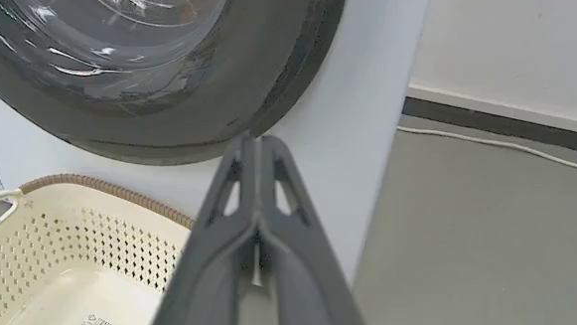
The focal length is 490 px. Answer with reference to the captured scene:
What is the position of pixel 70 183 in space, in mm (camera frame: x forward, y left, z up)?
(611, 283, -27)

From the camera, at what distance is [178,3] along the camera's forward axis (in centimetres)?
47.0

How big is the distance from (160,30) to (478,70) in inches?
26.99

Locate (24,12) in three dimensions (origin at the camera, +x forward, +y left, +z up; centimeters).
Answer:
(49.9, 29.1, 16.5)

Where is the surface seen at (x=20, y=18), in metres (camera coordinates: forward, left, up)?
(0.497, 0.294, 0.157)

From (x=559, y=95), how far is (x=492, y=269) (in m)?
0.393

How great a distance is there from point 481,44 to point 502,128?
7.46 inches

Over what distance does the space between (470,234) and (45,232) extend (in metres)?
0.647

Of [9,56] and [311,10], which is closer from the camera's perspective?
[311,10]

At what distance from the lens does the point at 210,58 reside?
0.429 m

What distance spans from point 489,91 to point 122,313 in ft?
2.554

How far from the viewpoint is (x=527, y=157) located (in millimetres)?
984

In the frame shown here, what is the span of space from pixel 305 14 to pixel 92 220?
1.427ft

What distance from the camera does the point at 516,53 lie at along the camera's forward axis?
91.9 centimetres

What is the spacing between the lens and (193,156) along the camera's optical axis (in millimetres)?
492

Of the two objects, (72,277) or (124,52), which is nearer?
(124,52)

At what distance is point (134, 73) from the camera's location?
0.485 m

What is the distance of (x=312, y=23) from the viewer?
366mm

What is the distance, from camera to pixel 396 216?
0.842m

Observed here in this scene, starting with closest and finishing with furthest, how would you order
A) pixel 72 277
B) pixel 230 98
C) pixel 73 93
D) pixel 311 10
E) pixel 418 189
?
1. pixel 311 10
2. pixel 230 98
3. pixel 73 93
4. pixel 72 277
5. pixel 418 189

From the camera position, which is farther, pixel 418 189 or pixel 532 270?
pixel 418 189

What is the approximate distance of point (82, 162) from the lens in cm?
61.4

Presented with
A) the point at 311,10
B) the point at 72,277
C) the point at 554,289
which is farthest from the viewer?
the point at 554,289
